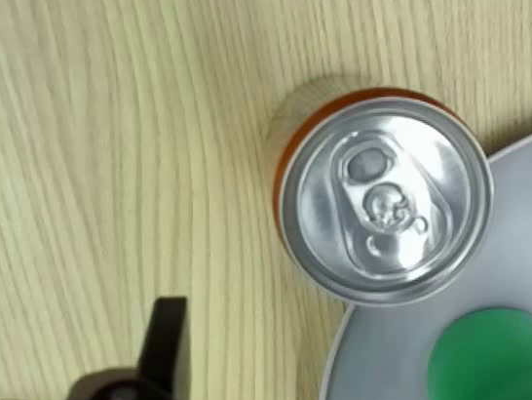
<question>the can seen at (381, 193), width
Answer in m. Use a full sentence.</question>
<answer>The can seen at (381, 193) measures 0.055m across.</answer>
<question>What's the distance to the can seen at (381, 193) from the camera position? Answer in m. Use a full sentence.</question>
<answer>From where the picture was taken, the can seen at (381, 193) is about 0.178m away.</answer>
